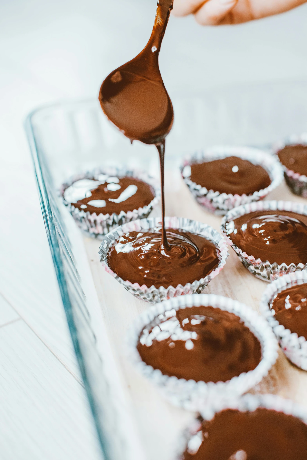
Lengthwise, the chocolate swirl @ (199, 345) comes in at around 0.058 meters.
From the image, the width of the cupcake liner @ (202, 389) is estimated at 0.068 meters.
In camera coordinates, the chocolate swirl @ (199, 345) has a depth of 0.303 meters.
